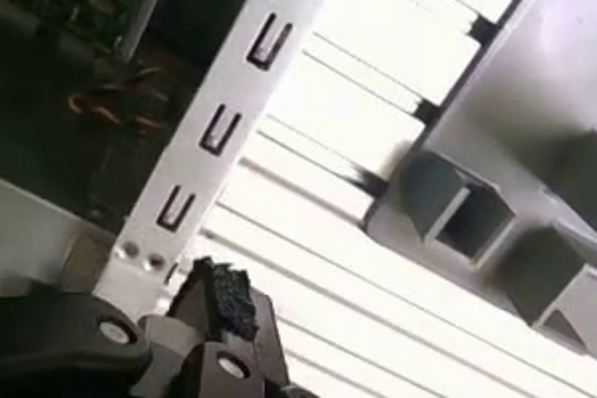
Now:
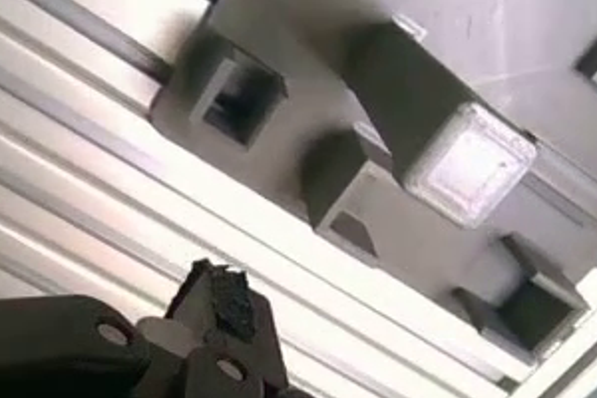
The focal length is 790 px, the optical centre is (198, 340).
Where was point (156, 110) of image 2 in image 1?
[371, 220]
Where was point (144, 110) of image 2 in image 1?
[356, 220]
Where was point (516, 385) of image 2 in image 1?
out of view
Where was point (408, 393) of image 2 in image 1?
out of view
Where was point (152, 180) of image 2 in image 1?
[360, 280]
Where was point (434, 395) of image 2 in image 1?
out of view
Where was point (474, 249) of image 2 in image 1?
out of view
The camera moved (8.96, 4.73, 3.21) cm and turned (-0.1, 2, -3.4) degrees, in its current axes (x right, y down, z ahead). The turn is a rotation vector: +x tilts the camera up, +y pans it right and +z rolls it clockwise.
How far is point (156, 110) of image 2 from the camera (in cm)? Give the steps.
Same point in image 1: (371, 220)
Lens distortion: small
Without the rotation = (371, 220) rotated by (0.1, -2, 3.4) degrees = (349, 229)
Shift in x = 349 - 156 = 193 px
Pixels from centre = 349 - 198 = 151 px
Depth = (focal length · move right - pixels from centre · move ahead) / shift = (790 · 8.96 - 151 · 3.21) / 193 = (7078.4 - 484.71) / 193 = 6593.69 / 193 = 34.2 cm
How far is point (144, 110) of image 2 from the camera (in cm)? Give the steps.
Same point in image 1: (356, 220)
Lens distortion: small
Without the rotation = (356, 220) rotated by (0.1, -2, 3.4) degrees = (334, 228)
Shift in x = 334 - 144 = 190 px
Pixels from centre = 334 - 198 = 136 px
Depth = (focal length · move right - pixels from centre · move ahead) / shift = (790 · 8.96 - 136 · 3.21) / 190 = (7078.4 - 436.56) / 190 = 6641.84 / 190 = 35.0 cm
